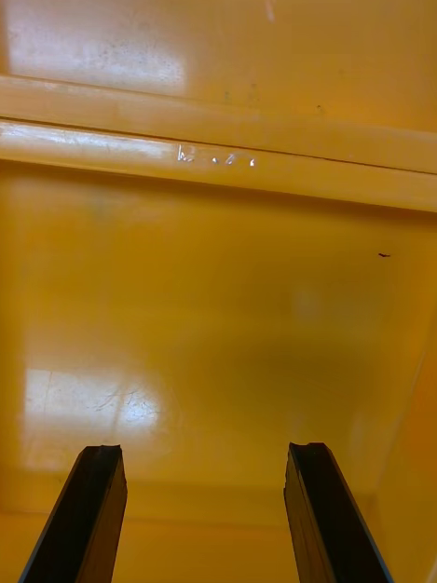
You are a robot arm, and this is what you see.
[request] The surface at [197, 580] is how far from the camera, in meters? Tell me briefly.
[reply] Along the camera's viewing axis, the surface at [197, 580] is 0.288 m out.
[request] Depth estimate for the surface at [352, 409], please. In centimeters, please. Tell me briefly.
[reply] The surface at [352, 409] has a depth from the camera of 27.1 cm.
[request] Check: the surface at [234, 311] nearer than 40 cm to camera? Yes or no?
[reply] yes
